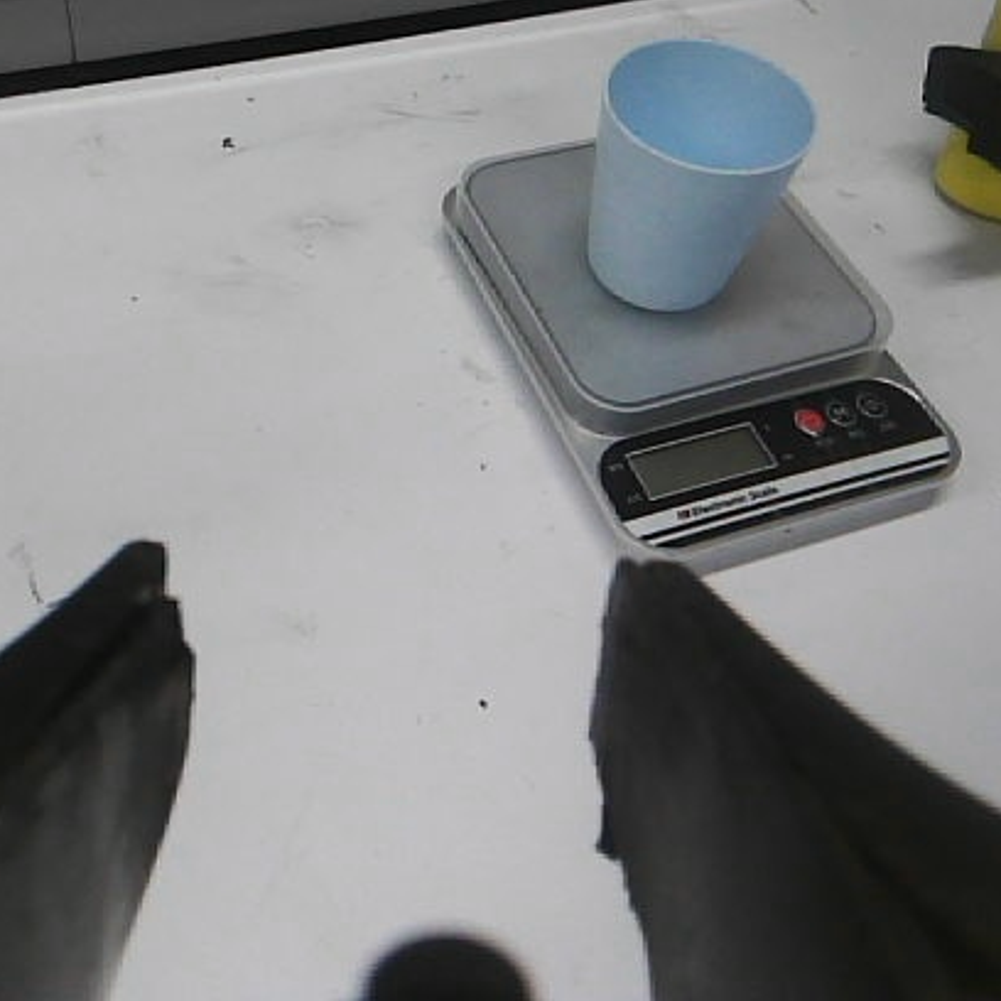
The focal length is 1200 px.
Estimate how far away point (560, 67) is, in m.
0.640
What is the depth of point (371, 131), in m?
0.590
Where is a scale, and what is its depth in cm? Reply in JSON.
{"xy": [747, 425], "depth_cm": 45.7}
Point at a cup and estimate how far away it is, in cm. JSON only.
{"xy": [702, 131], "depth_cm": 45.9}
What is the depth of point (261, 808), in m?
0.369
